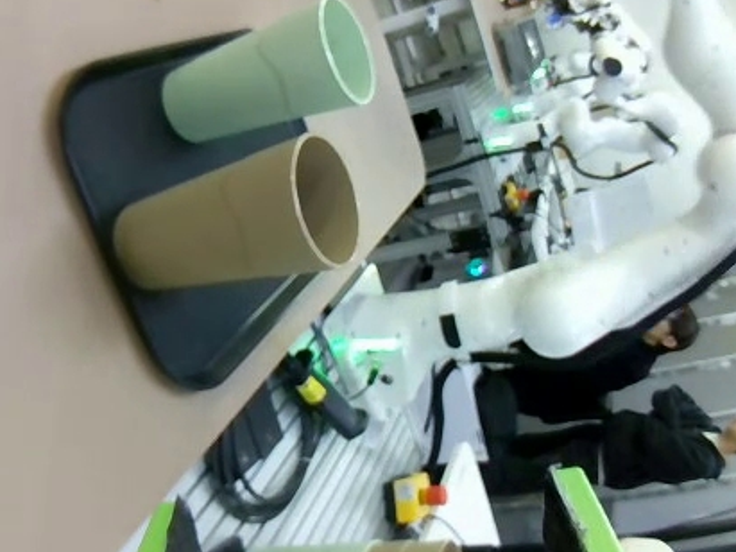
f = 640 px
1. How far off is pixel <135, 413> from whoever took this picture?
41.6 centimetres
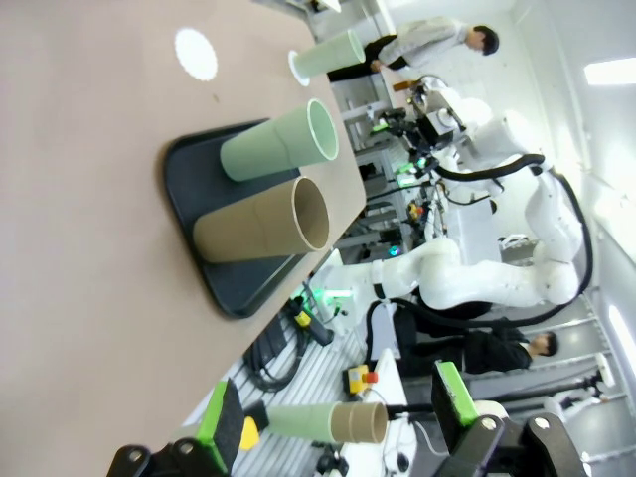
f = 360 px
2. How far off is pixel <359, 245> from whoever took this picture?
219.5 centimetres
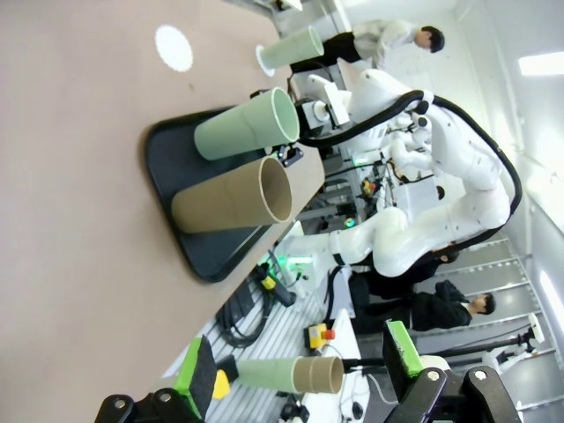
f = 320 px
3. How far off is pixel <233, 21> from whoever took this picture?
62.6 centimetres
